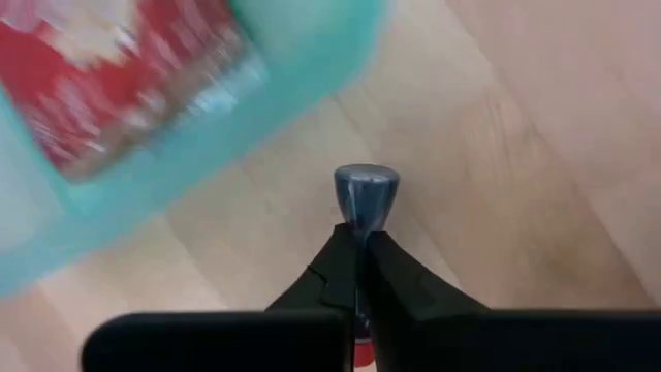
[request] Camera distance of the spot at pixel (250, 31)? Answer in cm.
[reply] Estimated at 12.2 centimetres.
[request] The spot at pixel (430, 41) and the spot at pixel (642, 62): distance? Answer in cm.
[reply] Just about 5.9 centimetres.
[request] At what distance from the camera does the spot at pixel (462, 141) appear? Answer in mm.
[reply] The depth is 111 millimetres.
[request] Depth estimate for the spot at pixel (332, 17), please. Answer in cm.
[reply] It's 11.4 centimetres away.
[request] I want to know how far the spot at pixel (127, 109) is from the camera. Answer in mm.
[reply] The spot at pixel (127, 109) sits about 129 millimetres away.
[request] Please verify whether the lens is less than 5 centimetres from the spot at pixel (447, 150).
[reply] No
